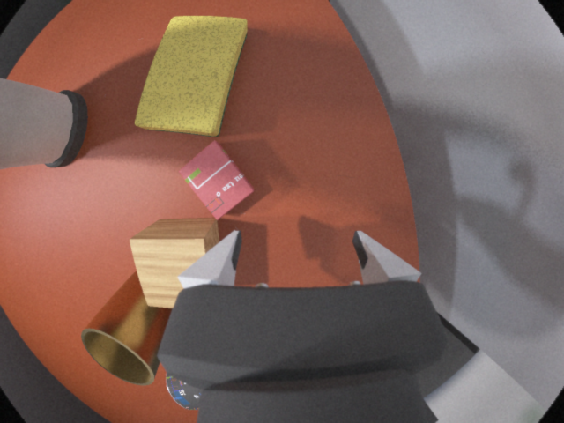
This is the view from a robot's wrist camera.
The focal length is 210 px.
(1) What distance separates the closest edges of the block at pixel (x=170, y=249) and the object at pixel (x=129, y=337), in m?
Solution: 0.006 m
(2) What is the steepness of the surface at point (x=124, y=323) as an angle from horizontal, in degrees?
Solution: 90 degrees
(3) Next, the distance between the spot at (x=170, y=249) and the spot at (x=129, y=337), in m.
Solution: 0.075 m
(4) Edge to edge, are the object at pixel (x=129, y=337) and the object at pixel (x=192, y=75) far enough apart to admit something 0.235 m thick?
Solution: no
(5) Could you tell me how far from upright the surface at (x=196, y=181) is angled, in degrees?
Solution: 90 degrees
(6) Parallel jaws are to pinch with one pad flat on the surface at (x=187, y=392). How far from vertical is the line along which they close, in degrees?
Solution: 36 degrees
